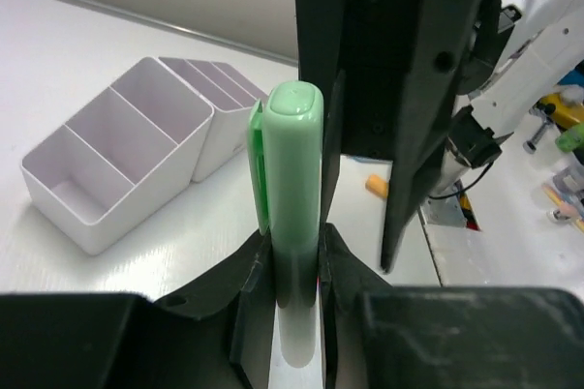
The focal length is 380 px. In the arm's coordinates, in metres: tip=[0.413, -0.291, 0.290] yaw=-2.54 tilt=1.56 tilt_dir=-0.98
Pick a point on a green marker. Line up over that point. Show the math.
Green marker: pixel (294, 164)
Spot straight below the gripper: (191, 378)
Error right in the picture ~ -0.021 m (measured parallel to the ground, though from here the point appears right of the landing spot)
Error up in the picture ~ -0.021 m (measured parallel to the ground, though from here the point appears above the landing spot)
Picture right, in the arm's axes = (cos(yaw), sin(yaw)) = (cos(-2.54), sin(-2.54)) = (-0.824, -0.566)
Picture up, in the arm's axes = (-sin(yaw), cos(yaw)) = (0.566, -0.824)
Move = error right * picture right + error up * picture up = -0.021 * (-0.824, -0.566) + (-0.021) * (0.566, -0.824) = (0.005, 0.029) m
New position = tip + move = (0.413, -0.291) + (0.005, 0.029) = (0.418, -0.262) m
Distance to move = sqrt(0.005**2 + 0.029**2) = 0.029 m
Already lined up (within 0.02 m)? 0.029 >= 0.02, so no
